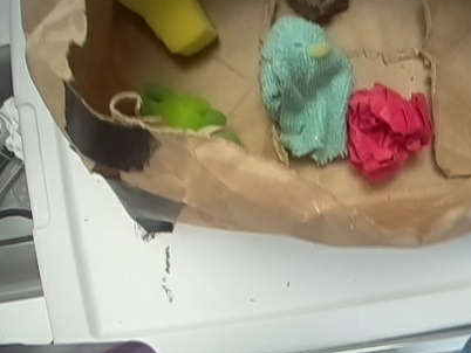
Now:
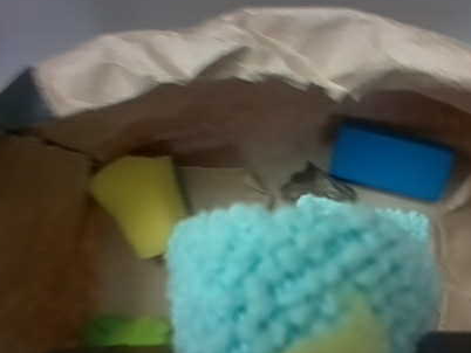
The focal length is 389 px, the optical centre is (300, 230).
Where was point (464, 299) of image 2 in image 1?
[448, 70]
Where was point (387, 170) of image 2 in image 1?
out of view
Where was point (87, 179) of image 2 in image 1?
out of view
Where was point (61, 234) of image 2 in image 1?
[97, 34]
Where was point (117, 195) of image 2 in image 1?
out of view
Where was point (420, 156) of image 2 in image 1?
out of view
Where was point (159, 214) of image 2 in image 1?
[183, 7]
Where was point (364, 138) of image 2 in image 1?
out of view
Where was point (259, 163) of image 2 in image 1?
out of view
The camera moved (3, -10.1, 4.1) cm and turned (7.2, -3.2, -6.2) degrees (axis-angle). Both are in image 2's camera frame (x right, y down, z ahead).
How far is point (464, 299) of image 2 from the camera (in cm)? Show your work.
Same point in image 1: (448, 70)
Lens distortion: small
With the camera's turn undone = (448, 70) rotated by (-7.2, 3.2, 6.2) degrees = (481, 139)
Parallax in y = 139 - 299 = -160 px
Pixels from centre = 139 - 230 = -91 px
Depth = (focal length * move down - pixels from centre * move ahead) / parallax = (389 * (-10.1) - (-91) * 4.1) / (-160) = (-3928.9 - (-373.1)) / (-160) = -3555.8 / (-160) = 22.2 cm
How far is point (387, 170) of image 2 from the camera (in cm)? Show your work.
Same point in image 1: out of view, so can't triangulate
Estimated depth ≈ 20.7 cm
